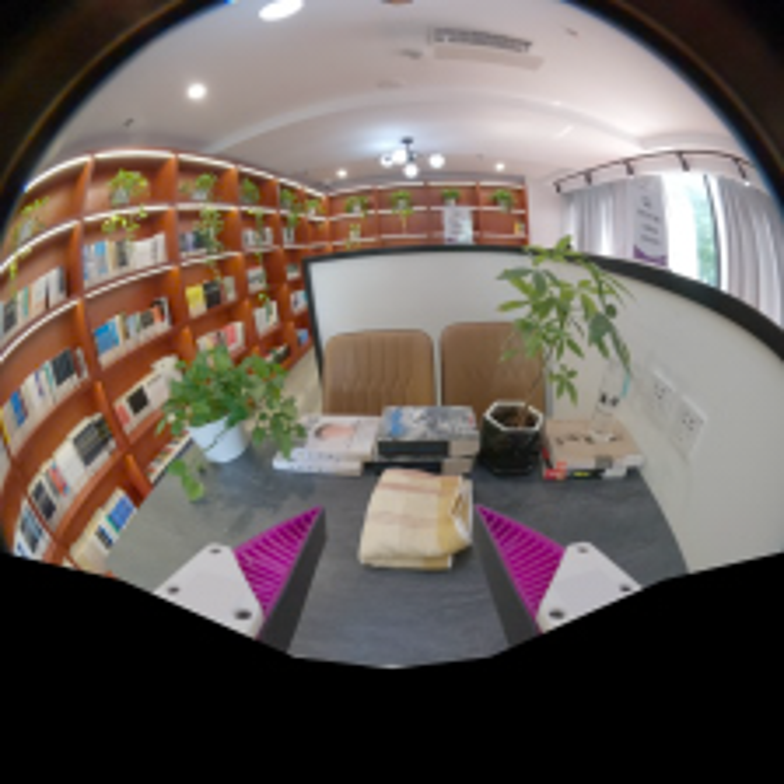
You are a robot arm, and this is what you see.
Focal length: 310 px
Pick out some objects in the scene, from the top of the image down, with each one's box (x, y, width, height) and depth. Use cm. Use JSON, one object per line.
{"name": "white ceiling lamp", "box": [378, 136, 66, 42], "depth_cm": 207.7}
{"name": "potted plant", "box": [178, 172, 39, 31], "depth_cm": 157.3}
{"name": "potted plant", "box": [242, 178, 17, 25], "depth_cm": 221.6}
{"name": "potted plant", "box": [490, 189, 24, 21], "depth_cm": 373.4}
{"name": "potted plant", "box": [441, 189, 21, 17], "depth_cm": 391.3}
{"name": "potted plant", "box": [388, 189, 25, 45], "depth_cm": 399.9}
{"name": "potted plant", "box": [343, 196, 28, 21], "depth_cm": 409.7}
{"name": "potted plant", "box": [192, 206, 32, 70], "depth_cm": 174.4}
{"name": "brown chair", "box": [441, 322, 105, 102], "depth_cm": 115.5}
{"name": "brown chair", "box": [322, 329, 116, 87], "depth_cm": 113.7}
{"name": "potted plant", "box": [158, 346, 146, 151], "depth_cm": 61.1}
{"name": "book", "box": [378, 406, 102, 49], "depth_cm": 64.1}
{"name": "book", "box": [290, 413, 92, 49], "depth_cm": 68.5}
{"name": "book", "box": [542, 420, 102, 60], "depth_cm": 57.5}
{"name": "folded beige towel", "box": [357, 469, 115, 101], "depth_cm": 47.5}

